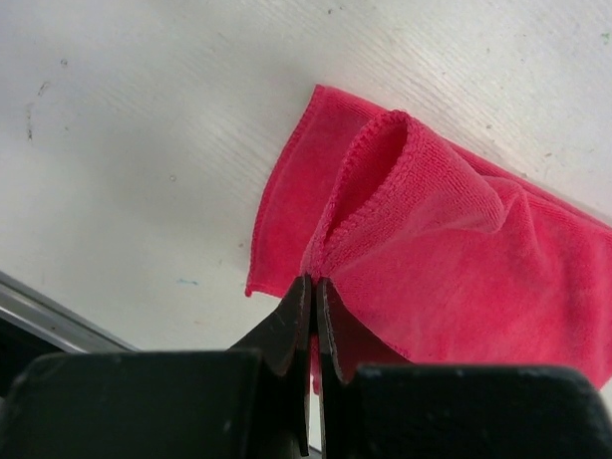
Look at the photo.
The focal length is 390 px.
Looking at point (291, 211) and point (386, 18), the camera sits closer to point (386, 18).
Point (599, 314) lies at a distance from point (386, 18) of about 24.3 cm.
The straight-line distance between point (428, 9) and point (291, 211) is 14.4 cm.
